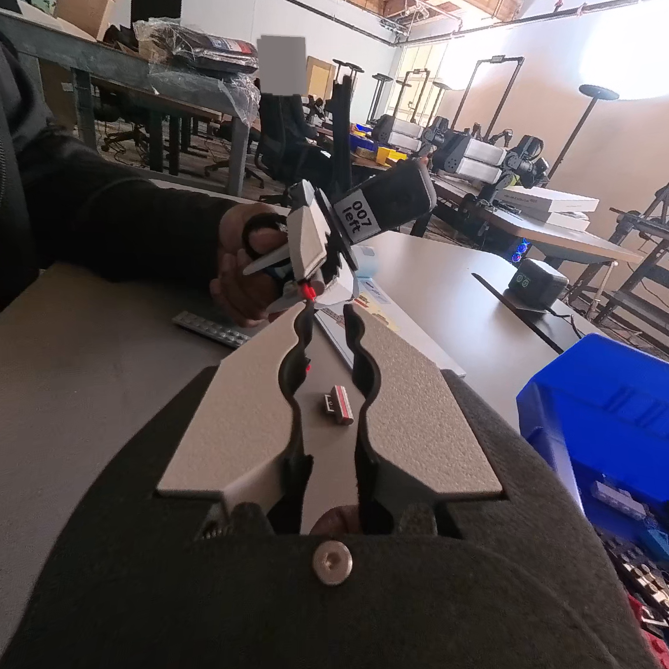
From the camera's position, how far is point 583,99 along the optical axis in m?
3.69

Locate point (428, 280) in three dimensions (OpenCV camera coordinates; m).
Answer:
(0.151, -0.086, 0.530)

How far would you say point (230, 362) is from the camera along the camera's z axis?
9.6 cm

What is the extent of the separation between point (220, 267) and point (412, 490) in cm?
26.7

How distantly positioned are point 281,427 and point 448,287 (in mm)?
501

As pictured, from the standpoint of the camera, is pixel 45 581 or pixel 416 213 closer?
pixel 45 581

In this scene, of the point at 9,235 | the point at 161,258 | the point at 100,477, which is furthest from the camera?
the point at 161,258

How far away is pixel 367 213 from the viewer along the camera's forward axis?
289mm

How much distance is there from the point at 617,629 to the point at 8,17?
7.036 feet

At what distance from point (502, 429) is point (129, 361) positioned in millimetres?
246

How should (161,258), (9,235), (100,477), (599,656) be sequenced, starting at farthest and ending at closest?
(161,258) → (9,235) → (100,477) → (599,656)

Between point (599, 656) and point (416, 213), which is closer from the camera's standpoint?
point (599, 656)

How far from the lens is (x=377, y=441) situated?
74mm

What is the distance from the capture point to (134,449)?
0.07 meters

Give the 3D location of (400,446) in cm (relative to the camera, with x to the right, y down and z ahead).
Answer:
(1.5, 2.5, 7.3)

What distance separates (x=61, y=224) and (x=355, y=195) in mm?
262

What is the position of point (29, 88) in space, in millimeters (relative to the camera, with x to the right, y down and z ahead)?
(-256, -207, 278)

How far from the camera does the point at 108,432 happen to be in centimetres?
19.2

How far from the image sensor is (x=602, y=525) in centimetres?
23.0

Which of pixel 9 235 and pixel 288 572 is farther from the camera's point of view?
pixel 9 235

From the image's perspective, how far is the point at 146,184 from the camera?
1.033 feet

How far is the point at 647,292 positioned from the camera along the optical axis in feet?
9.77

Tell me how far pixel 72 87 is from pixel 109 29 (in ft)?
1.68
